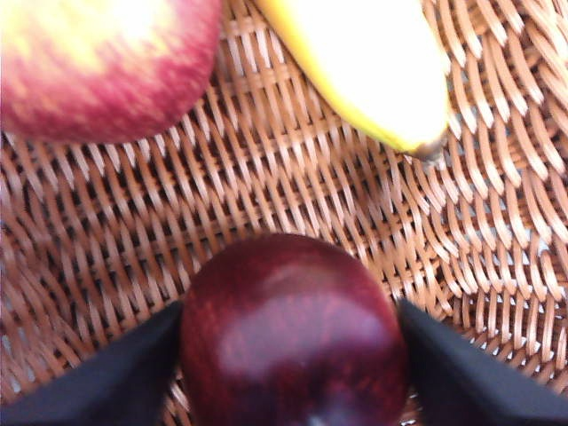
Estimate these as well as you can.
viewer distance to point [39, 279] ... 5 inches
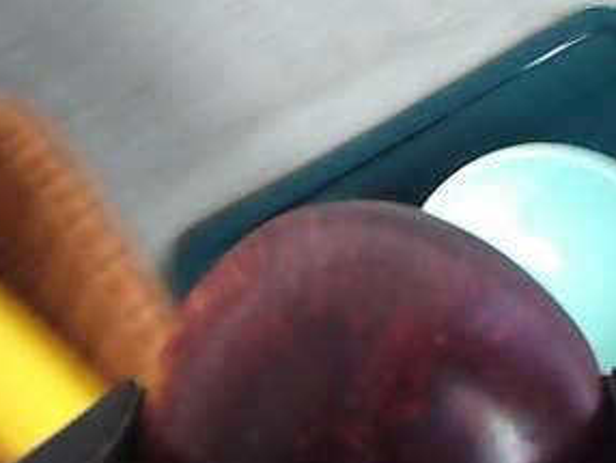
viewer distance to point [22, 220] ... 15 inches
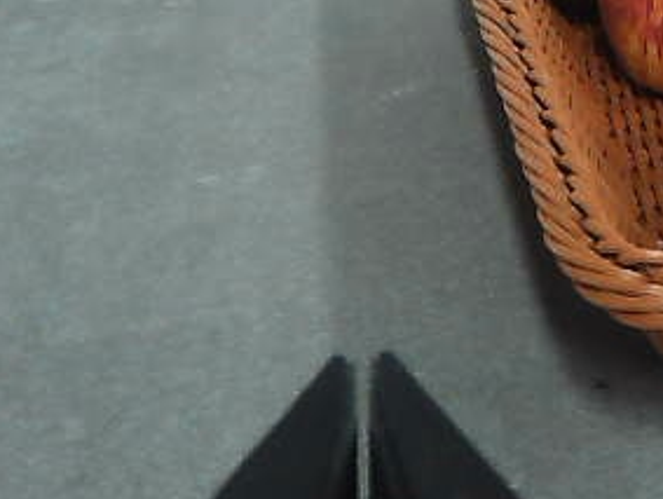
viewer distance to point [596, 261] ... 9 inches
